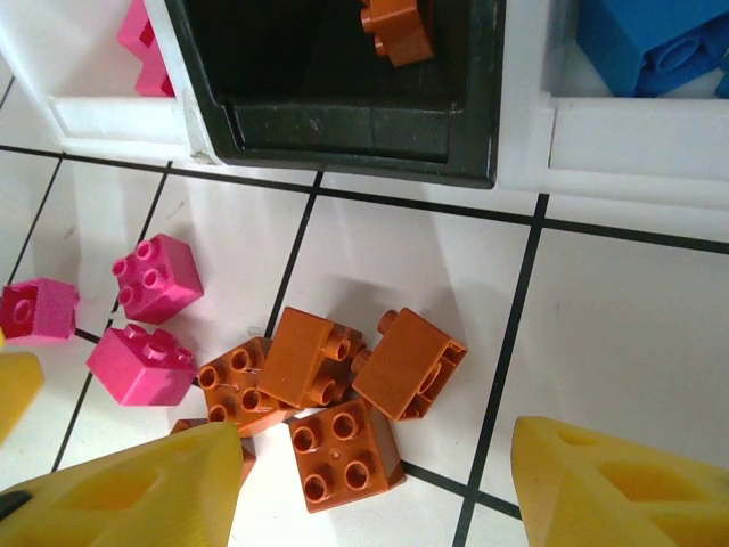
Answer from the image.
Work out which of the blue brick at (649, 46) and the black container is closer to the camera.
The blue brick

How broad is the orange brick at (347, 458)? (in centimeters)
3.5 cm

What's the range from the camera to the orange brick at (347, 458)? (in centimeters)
15.3 cm

